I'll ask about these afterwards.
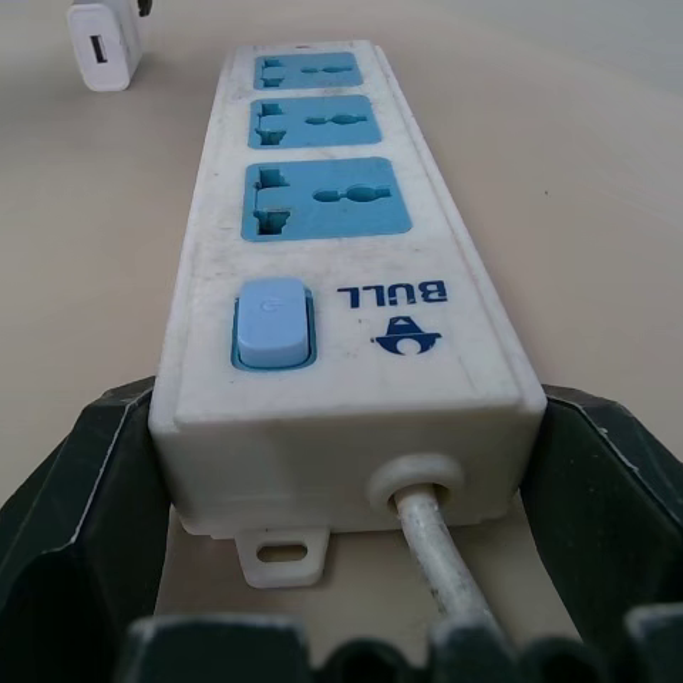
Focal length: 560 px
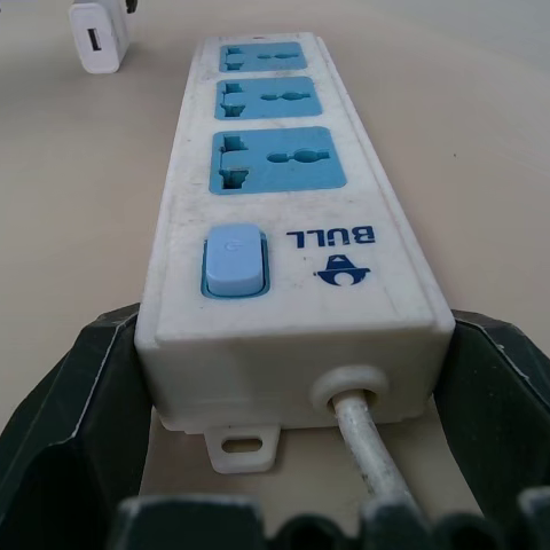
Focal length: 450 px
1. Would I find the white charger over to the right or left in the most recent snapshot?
left
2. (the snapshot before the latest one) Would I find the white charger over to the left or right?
left
